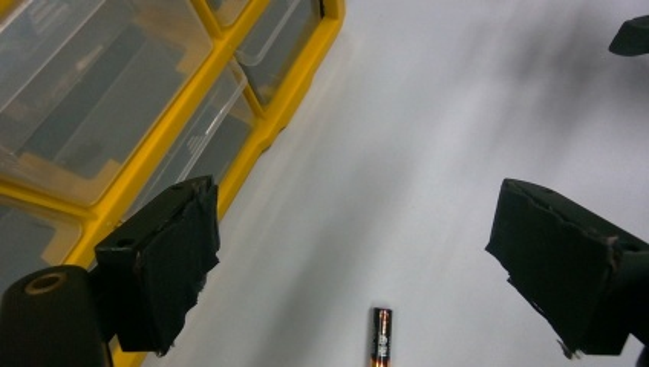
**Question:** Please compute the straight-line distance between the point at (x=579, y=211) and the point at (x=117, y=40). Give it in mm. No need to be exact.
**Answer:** 174

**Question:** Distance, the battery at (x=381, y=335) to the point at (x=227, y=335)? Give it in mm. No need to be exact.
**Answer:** 119

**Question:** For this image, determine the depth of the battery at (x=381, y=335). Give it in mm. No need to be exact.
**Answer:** 236

